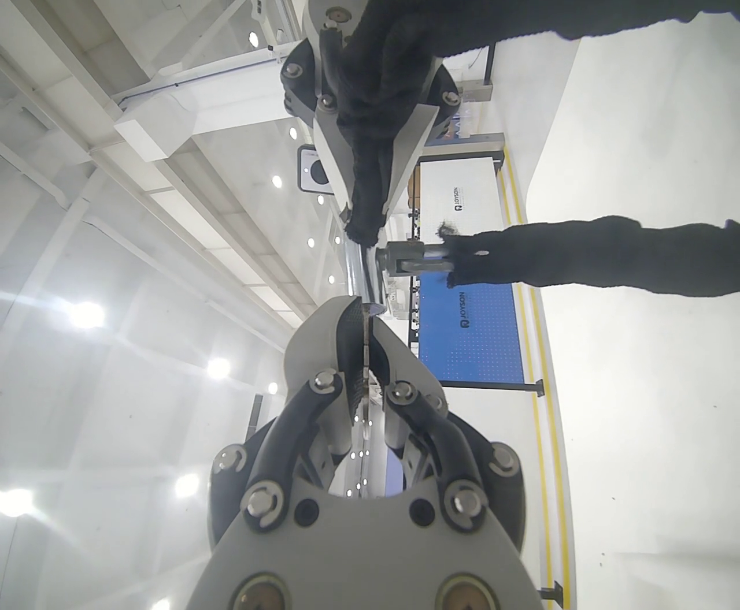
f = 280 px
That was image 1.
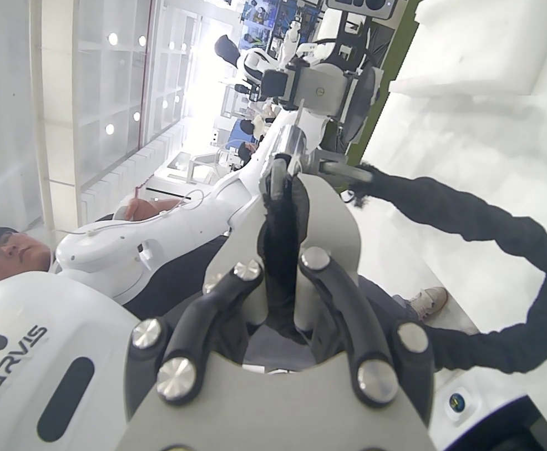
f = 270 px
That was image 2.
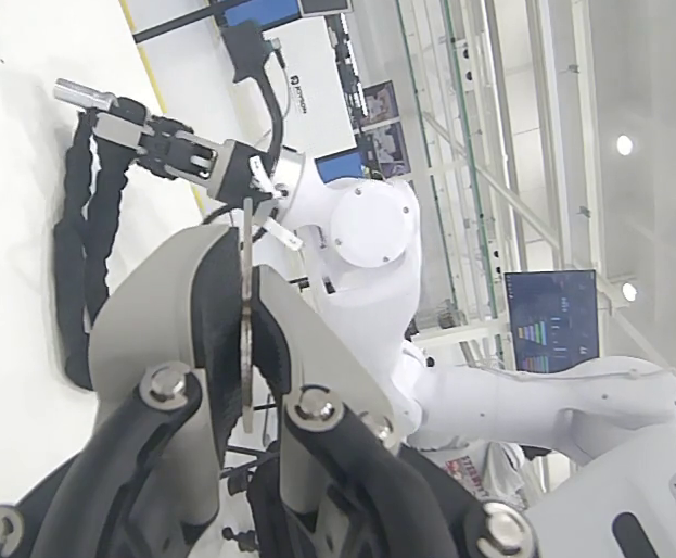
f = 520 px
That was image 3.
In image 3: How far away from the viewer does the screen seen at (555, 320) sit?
I'd estimate 13.9 feet.
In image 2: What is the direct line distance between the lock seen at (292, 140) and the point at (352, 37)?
roughly 0.7 feet
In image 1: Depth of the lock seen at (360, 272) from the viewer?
That's 0.4 feet.
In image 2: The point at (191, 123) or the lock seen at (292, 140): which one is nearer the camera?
The lock seen at (292, 140) is closest.
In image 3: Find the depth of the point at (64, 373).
Maybe 1.2 feet.
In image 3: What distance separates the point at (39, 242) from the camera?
Roughly 1.2 feet.
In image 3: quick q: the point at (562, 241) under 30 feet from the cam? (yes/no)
yes
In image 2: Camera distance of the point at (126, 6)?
That's 15.5 feet.
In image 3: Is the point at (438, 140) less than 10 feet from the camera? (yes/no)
no
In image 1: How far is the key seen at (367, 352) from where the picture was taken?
Looks like 0.4 feet.
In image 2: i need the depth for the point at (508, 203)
I'd estimate 0.9 feet.
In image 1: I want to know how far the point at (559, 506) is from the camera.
The point at (559, 506) sits about 6.0 feet away.
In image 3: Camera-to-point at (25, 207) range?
Its depth is about 1.2 feet.
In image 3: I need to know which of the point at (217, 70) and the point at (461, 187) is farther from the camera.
I'd go with the point at (461, 187).
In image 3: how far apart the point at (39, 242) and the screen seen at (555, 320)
Roughly 14.0 feet in a straight line.
